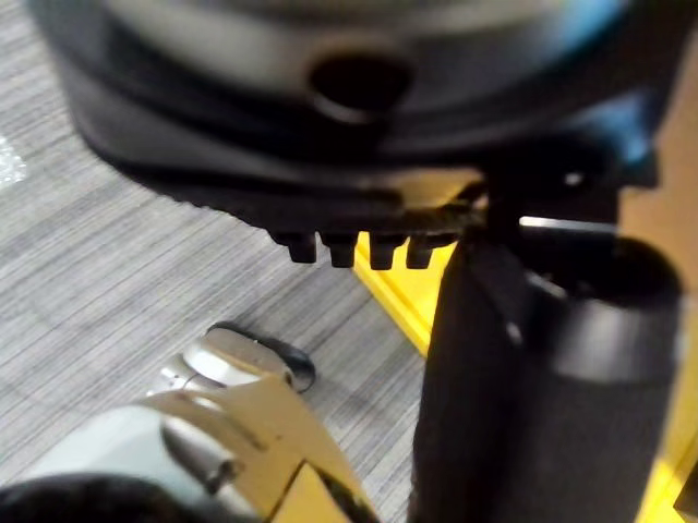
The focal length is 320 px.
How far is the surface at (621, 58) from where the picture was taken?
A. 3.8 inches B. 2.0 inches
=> B
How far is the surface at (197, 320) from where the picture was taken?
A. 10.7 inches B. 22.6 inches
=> B
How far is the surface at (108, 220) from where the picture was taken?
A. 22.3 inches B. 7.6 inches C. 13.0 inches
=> A
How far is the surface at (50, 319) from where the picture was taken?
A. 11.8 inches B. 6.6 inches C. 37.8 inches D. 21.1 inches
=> D
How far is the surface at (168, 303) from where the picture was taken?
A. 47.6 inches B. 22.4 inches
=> B
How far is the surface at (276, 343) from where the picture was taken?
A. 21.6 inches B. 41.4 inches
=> A
